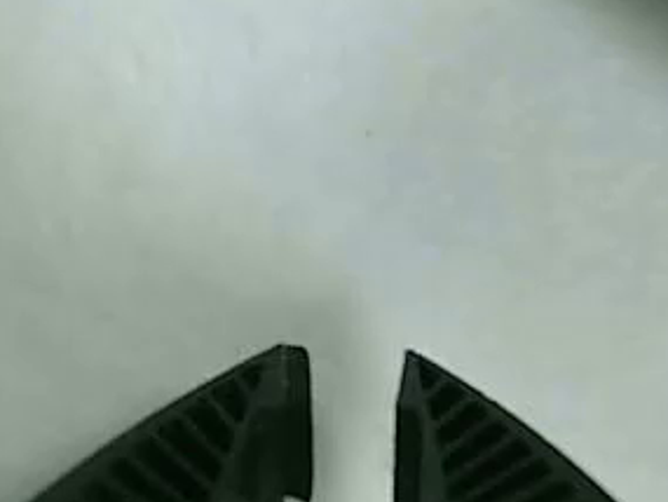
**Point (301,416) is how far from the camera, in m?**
Point (301,416) sits about 0.13 meters away.

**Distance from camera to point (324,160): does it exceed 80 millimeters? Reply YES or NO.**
YES

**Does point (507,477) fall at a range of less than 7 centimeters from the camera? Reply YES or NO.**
NO

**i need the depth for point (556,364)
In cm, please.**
Maybe 13 centimeters.

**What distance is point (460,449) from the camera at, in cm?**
11 centimeters or so.

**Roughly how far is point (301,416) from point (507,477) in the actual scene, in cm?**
They're about 3 centimeters apart.

